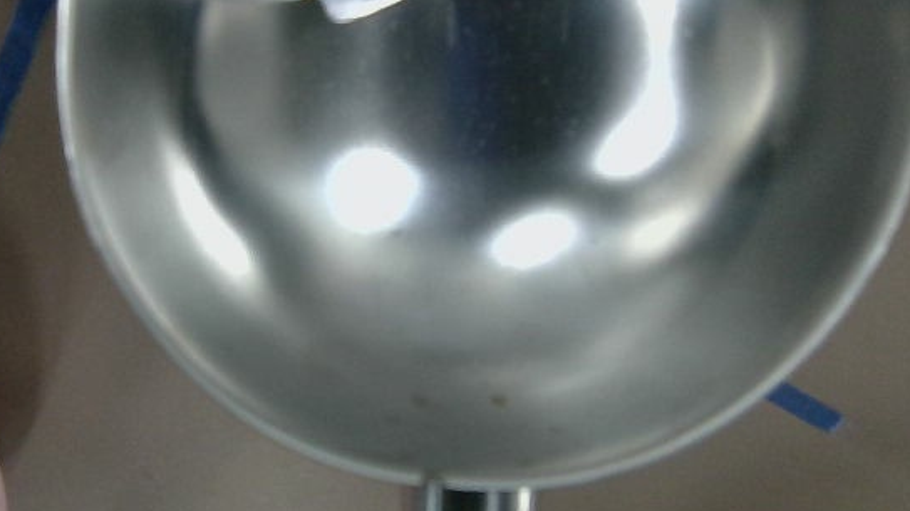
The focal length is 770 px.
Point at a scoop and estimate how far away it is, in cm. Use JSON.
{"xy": [414, 270], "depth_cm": 11.8}
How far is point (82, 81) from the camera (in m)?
0.10
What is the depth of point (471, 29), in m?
0.12
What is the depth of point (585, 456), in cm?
9.3
